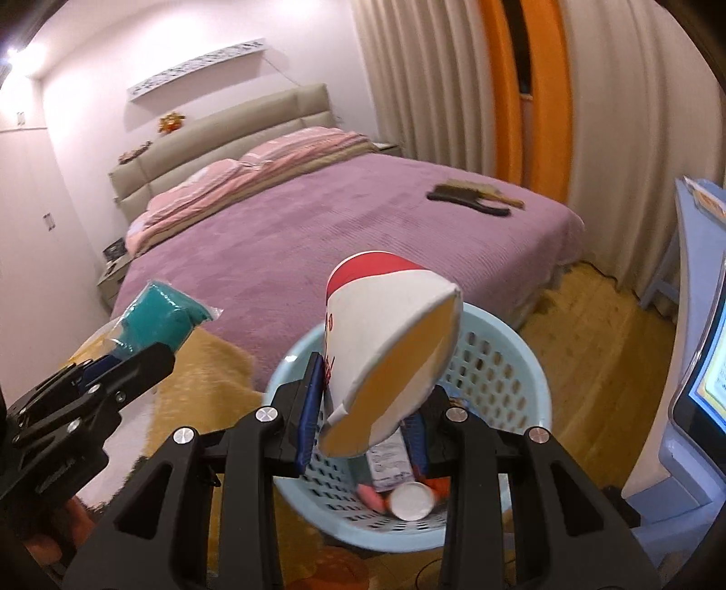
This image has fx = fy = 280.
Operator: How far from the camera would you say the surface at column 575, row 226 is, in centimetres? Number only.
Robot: 81.1
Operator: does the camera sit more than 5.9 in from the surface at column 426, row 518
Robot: yes
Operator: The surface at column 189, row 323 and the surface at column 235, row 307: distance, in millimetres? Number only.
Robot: 572
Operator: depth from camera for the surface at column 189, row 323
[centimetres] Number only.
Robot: 13.4
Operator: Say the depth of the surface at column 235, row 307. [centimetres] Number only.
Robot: 65.9
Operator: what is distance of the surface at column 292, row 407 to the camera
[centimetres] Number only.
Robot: 8.5
